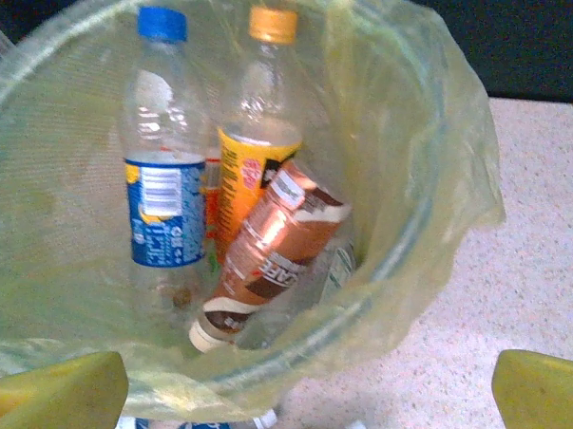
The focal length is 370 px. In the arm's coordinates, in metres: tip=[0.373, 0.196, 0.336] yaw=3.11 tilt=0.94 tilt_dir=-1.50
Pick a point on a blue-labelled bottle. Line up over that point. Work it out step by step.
Blue-labelled bottle: at (163, 180)
Where the gripper would land: (348, 407)
Error right in the picture ≈ -0.109 m
Error up in the picture ≈ 0.132 m
Picture right, in the arm's axes = (cos(yaw), sin(yaw)) = (cos(3.11), sin(3.11)) = (-1.000, 0.032)
Picture up, in the arm's axes = (-sin(yaw), cos(yaw)) = (-0.032, -1.000)
Move = error right × picture right + error up × picture up = -0.109 × (-1.000, 0.032) + 0.132 × (-0.032, -1.000) = (0.105, -0.135) m
Goal = tip + move = (0.373, 0.196) + (0.105, -0.135) = (0.478, 0.061) m
Length of the move = √(0.105² + (-0.135)²) = 0.171 m
Lined up already (within 0.02 m)? 0.171 ≥ 0.02, so no
